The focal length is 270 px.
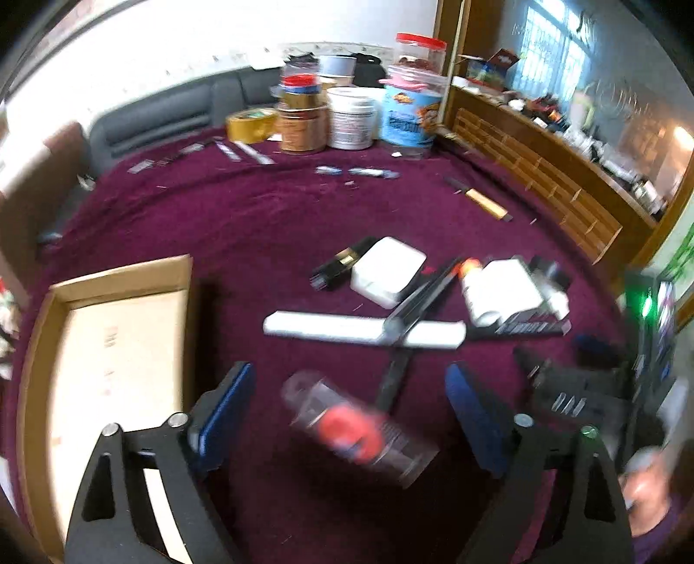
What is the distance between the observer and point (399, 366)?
18.8cm

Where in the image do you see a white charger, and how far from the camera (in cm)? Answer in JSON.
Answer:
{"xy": [388, 271], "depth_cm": 21.6}

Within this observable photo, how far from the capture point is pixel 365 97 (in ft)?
1.134

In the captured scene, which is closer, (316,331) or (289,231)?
(316,331)

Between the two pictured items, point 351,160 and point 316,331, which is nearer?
point 316,331

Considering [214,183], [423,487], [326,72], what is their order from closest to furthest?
[423,487], [214,183], [326,72]

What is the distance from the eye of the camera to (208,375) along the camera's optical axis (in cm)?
17.1

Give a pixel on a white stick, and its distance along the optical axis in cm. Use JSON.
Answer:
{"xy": [360, 329], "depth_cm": 19.9}

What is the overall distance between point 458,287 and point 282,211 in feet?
0.685

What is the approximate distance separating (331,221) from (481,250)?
17.6 centimetres

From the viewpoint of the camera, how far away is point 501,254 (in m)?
0.280

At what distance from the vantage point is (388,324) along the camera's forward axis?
0.618 feet

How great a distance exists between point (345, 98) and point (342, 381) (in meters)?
0.406

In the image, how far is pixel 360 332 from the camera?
0.198m

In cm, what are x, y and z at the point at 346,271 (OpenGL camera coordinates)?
(-0.1, 1.9, -22.6)

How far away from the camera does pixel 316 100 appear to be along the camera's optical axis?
32.8 centimetres

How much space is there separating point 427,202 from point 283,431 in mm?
311

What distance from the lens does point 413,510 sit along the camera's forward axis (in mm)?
125

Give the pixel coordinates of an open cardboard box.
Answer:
(117, 347)

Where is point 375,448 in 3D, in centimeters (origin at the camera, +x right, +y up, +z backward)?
(1.8, -10.0, -15.1)
